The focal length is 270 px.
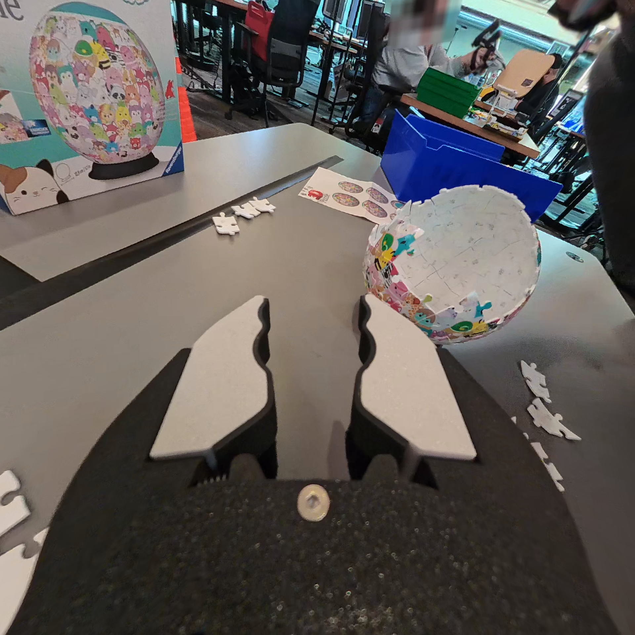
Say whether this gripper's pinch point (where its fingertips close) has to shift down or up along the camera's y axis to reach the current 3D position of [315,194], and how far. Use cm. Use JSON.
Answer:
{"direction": "up", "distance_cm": 18.6}

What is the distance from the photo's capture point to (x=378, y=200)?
0.468 metres

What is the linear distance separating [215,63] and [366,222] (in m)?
4.964

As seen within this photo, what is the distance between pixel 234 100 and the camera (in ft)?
9.592

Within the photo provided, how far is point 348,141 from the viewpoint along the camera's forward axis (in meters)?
3.172

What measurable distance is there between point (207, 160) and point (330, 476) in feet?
1.461

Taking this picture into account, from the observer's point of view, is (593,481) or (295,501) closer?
(295,501)

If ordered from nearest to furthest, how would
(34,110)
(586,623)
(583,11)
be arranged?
(586,623) < (583,11) < (34,110)

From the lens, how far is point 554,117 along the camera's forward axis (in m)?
3.030

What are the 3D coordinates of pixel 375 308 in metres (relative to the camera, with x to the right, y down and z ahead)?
(0.024, -0.004, 0.113)

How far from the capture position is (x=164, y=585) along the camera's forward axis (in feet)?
0.131

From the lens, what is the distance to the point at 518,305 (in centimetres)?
18.2

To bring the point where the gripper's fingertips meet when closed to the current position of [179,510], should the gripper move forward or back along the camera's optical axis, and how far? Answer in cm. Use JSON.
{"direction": "back", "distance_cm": 9.5}

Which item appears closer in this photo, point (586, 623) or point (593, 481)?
point (586, 623)

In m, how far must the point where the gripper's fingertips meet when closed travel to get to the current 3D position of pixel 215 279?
0.139

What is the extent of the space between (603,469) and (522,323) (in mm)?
162

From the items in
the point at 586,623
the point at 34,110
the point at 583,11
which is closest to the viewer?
the point at 586,623

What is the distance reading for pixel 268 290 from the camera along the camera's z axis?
25.4 cm

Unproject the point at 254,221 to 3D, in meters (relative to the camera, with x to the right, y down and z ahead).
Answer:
(-0.077, -0.118, 0.327)

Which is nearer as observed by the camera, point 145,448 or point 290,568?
point 290,568

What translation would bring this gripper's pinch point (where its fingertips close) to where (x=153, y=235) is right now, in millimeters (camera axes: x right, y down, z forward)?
(-160, -71, 119)

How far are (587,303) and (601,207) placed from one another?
0.192 metres

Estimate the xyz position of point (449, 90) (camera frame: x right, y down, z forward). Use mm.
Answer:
(652, -1122, 1315)

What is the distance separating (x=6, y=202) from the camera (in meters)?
0.221

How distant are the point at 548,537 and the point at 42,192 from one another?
37.8 cm

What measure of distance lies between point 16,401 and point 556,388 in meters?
0.424

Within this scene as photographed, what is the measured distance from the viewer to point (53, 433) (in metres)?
0.141
